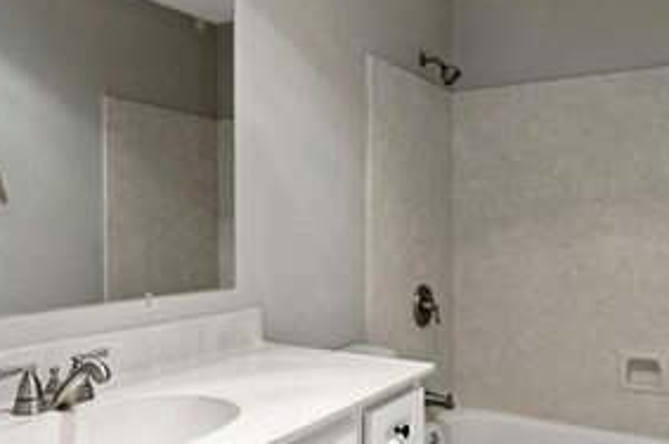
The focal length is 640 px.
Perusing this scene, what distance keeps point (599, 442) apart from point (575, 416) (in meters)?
0.15

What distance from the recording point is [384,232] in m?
2.48

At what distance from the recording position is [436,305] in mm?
2755

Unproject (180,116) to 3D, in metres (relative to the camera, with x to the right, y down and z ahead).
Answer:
(-0.39, -0.27, 1.67)

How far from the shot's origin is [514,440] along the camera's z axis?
2738 mm

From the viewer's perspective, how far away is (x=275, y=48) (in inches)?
76.2

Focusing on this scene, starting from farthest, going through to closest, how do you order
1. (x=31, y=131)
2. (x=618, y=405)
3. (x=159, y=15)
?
1. (x=618, y=405)
2. (x=159, y=15)
3. (x=31, y=131)

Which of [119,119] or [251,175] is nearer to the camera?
[119,119]

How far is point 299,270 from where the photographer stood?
6.68ft

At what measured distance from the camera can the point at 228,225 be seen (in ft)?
5.78

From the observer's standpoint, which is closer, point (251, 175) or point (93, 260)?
point (93, 260)

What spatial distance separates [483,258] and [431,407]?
714 mm

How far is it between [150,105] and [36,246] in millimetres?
462

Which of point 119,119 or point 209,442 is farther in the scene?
point 119,119

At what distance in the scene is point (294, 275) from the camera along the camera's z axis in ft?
6.61

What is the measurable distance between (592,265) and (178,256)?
71.5 inches

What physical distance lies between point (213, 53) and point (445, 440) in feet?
6.25

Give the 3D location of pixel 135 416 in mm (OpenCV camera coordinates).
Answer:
(-387, 383, 1268)

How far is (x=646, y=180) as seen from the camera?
2584 millimetres

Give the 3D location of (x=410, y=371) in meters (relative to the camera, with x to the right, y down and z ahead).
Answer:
(0.17, 0.34, 1.46)

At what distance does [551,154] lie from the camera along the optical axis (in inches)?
110

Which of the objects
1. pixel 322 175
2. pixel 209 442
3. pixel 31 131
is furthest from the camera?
pixel 322 175

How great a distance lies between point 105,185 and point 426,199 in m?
1.61
